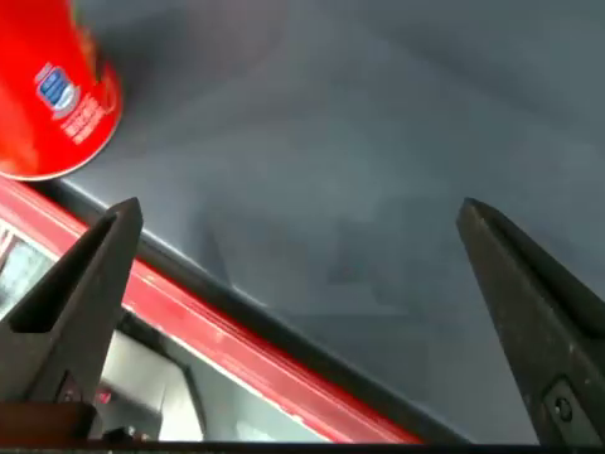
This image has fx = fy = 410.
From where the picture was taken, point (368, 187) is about 181 mm away.
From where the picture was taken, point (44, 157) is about 152 mm away.
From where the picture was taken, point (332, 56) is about 198 mm away.
